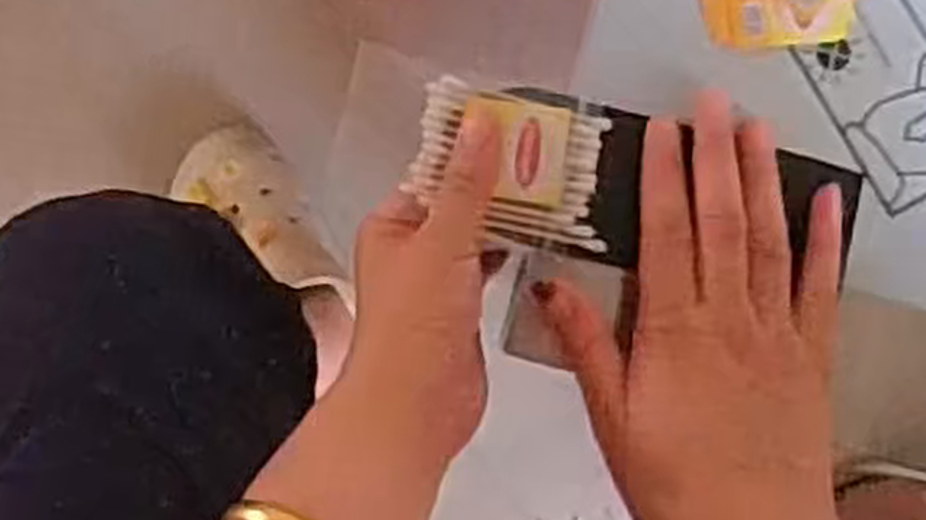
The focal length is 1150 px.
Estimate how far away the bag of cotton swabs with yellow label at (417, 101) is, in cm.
46.5
